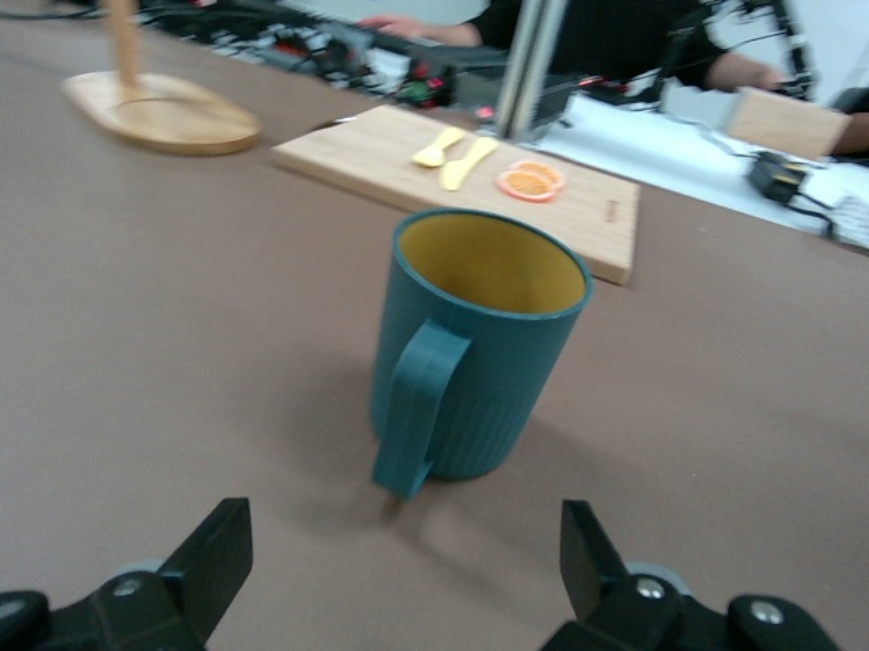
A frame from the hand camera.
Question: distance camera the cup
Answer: Roughly 18.8 centimeters.

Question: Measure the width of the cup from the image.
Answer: I'd say 7.1 centimeters.

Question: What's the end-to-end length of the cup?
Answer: Somewhere around 12.0 centimeters.

